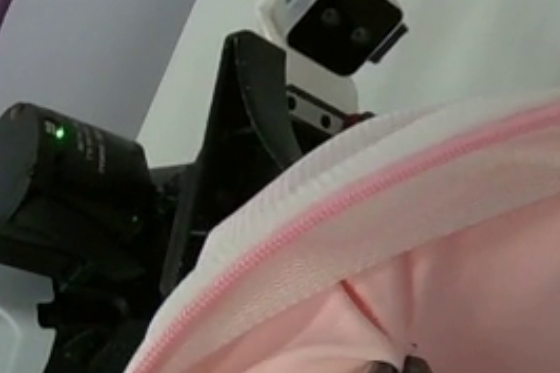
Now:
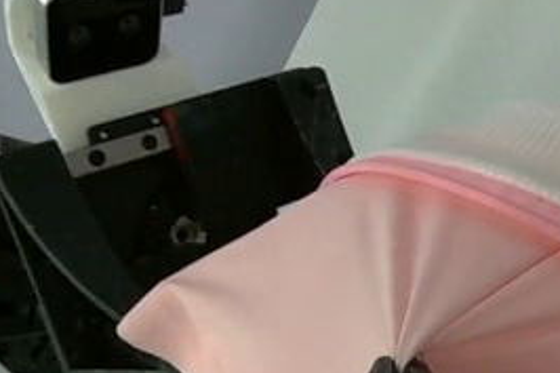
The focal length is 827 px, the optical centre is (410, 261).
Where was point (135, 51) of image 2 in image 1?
moved
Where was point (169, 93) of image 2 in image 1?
moved
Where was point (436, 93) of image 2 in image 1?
hidden
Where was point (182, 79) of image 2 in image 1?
moved
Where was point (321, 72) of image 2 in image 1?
moved
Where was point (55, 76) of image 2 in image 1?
moved
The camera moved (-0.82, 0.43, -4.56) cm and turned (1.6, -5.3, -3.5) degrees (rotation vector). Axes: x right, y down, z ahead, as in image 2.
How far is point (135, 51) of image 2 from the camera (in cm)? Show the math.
In image 1: it moved, so can't triangulate
Estimated depth ~ 30.2 cm
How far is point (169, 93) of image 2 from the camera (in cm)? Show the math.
In image 1: it moved, so can't triangulate
Estimated depth ~ 31.7 cm
